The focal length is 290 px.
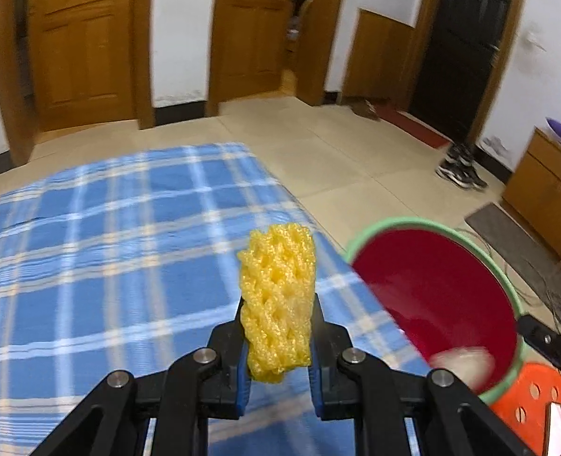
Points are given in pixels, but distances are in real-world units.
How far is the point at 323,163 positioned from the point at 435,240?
4.045 feet

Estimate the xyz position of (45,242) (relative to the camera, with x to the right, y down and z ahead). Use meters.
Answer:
(-0.241, 0.015, 0.225)

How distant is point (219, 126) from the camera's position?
1.72 m

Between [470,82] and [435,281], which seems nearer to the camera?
[435,281]

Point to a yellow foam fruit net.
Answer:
(279, 292)

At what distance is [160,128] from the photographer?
1.62 metres

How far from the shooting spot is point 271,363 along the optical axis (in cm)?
8.0

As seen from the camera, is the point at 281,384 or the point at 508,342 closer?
the point at 281,384

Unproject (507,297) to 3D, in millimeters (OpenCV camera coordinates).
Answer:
(284, 87, 272)

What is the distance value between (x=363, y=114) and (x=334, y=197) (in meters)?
1.29

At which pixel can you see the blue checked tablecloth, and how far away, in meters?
(99, 254), 0.228 meters

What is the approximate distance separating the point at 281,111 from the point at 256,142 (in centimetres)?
57.3

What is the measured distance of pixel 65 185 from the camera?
0.29 metres

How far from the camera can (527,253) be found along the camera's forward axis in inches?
46.22

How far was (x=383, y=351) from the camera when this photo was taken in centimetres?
19.9

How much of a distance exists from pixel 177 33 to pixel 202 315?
170.1cm

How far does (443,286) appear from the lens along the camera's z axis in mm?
372

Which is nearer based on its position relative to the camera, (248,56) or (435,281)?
(435,281)

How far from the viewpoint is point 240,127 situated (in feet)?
5.69
